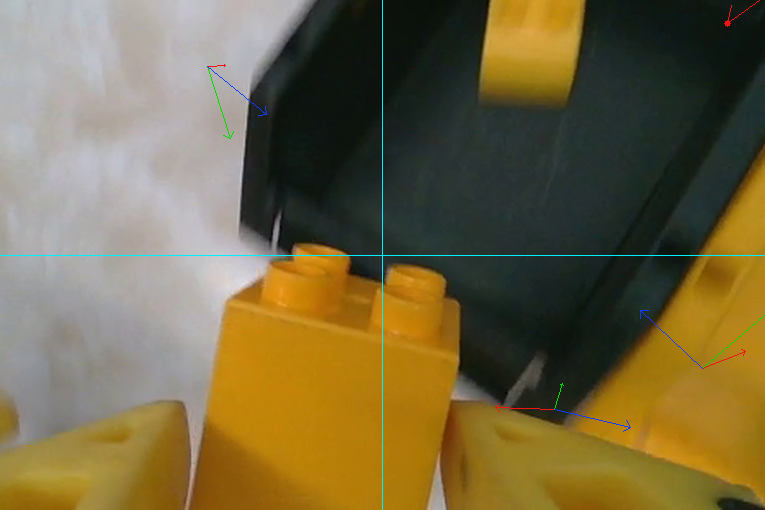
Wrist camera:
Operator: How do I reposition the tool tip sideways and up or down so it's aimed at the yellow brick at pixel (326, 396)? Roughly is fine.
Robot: right 0 centimeters, up 1 centimeter
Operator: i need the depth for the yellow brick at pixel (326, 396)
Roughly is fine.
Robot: 8 centimeters
